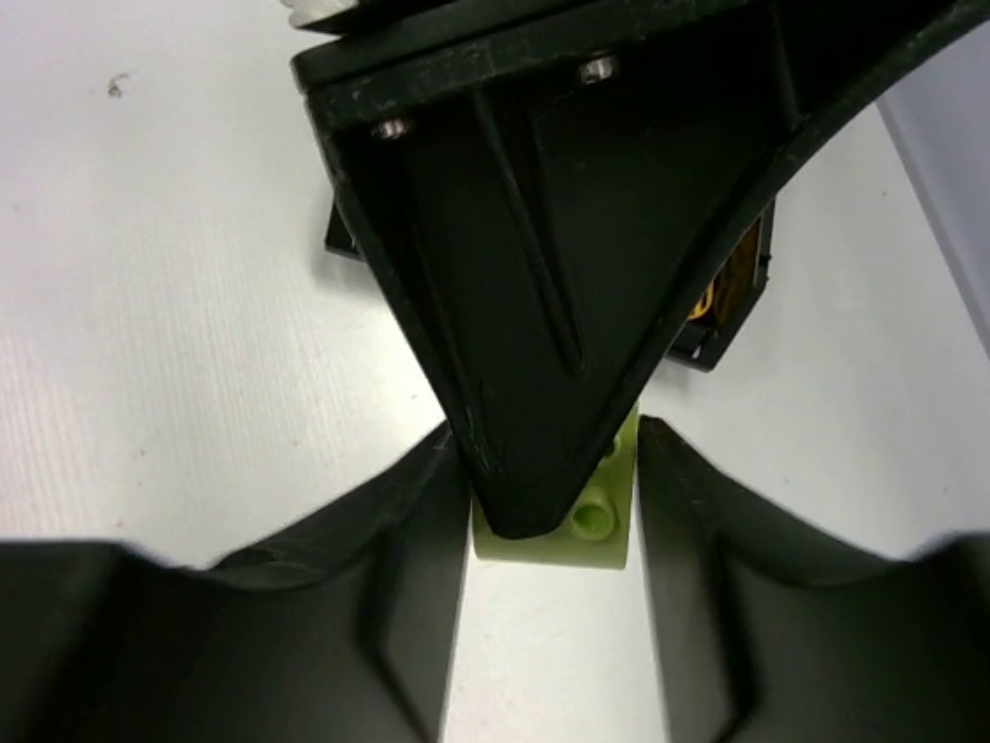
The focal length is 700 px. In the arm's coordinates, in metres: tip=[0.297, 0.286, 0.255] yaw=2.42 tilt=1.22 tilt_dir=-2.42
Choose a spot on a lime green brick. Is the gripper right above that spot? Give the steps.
Lime green brick: pixel (591, 539)
Where the gripper would land: (552, 430)
Gap right in the image ≈ 0.006 m
Gap up in the image ≈ -0.022 m
Image right, in the arm's axes = (cos(yaw), sin(yaw)) = (cos(2.42), sin(2.42)) = (-0.751, 0.661)
Image up, in the arm's axes = (-sin(yaw), cos(yaw)) = (-0.661, -0.751)
Move = gap right × image right + gap up × image up = 0.006 × (-0.751, 0.661) + (-0.022) × (-0.661, -0.751) = (0.010, 0.020) m
Goal = tip + move = (0.297, 0.286) + (0.010, 0.020) = (0.307, 0.306) m
Length of the move = √(0.010² + 0.020²) = 0.022 m
Lined up (within 0.02 m)? 0.022 ≥ 0.02, so no
